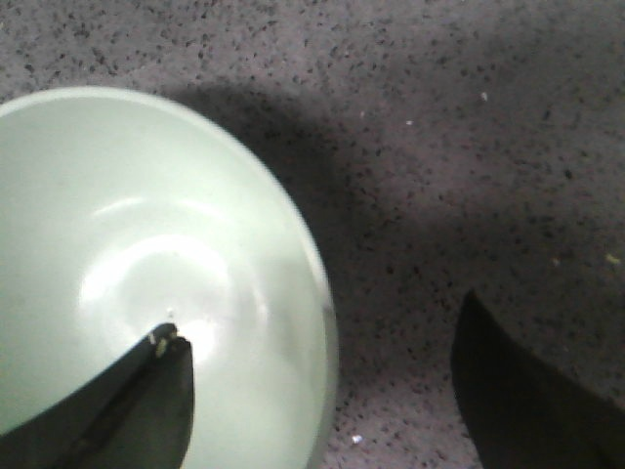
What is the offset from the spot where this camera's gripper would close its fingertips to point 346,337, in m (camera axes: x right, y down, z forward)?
(0.010, 0.008, 0.053)

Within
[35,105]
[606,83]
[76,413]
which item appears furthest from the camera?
[606,83]

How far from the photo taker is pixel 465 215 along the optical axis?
0.165 m

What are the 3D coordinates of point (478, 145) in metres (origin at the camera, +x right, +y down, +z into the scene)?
(0.056, -0.027, 0.166)

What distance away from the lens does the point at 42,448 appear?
0.222 feet

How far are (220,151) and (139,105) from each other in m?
0.024

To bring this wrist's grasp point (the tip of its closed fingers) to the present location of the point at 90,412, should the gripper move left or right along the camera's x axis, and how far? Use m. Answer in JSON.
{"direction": "left", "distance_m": 0.037}

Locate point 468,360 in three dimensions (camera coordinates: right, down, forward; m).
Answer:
(0.033, 0.030, 0.105)

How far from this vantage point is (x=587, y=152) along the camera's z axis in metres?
0.161

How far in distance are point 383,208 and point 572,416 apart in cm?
10.5

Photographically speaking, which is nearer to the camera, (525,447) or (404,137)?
(525,447)

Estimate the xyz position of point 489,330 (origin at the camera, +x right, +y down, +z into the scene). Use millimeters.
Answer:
(37, 23, 102)

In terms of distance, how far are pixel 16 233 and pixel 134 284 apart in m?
0.043

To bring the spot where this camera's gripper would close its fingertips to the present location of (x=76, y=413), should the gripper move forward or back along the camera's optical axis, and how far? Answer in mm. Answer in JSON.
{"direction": "back", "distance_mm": 40}

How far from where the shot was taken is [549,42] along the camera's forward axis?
16.4cm

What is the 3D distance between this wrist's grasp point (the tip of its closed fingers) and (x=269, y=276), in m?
0.055

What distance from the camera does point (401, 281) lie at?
16.8 cm

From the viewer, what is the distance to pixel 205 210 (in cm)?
17.1

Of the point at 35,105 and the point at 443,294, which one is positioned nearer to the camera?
the point at 35,105

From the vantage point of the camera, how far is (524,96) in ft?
0.540

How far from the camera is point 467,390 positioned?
107 millimetres

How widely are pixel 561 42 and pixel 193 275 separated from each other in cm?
15.2

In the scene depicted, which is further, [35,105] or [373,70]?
[373,70]

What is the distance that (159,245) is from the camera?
0.594ft

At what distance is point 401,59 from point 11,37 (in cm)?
15.7

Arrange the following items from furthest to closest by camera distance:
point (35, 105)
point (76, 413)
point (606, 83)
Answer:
point (606, 83) → point (35, 105) → point (76, 413)
